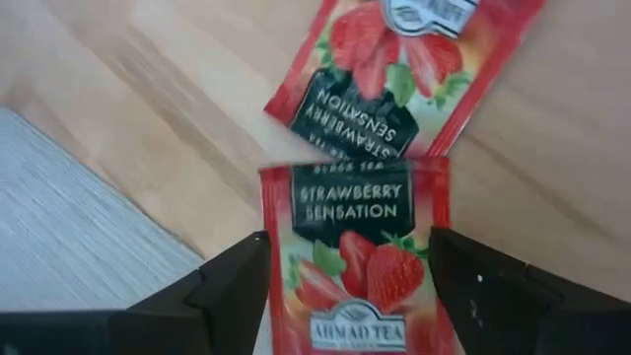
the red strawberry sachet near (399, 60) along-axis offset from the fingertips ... 1.0 centimetres
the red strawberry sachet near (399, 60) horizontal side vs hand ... right
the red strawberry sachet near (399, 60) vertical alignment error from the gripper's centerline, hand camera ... 5.7 centimetres up
